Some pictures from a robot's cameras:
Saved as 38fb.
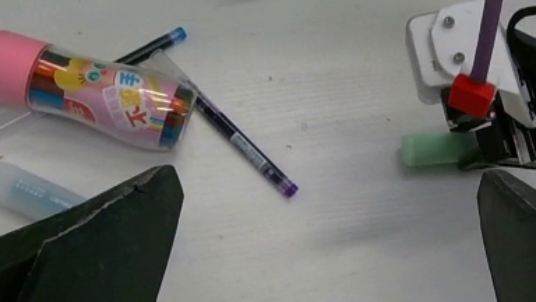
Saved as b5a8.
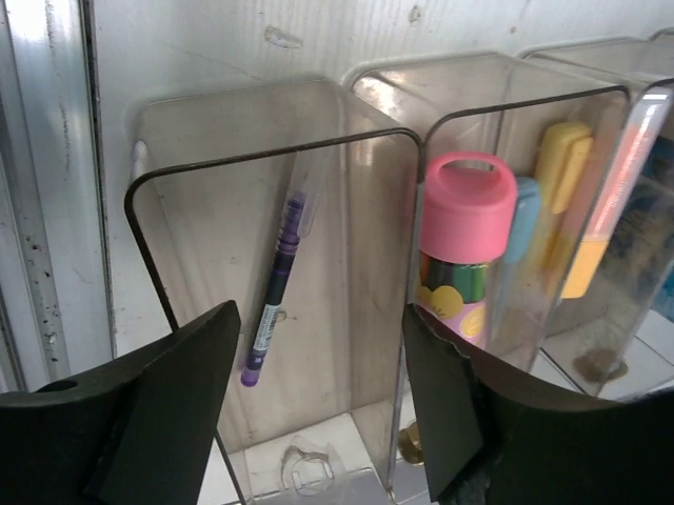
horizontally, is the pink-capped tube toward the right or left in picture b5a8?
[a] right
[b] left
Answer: a
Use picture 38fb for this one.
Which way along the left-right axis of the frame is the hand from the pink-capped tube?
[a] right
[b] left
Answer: a
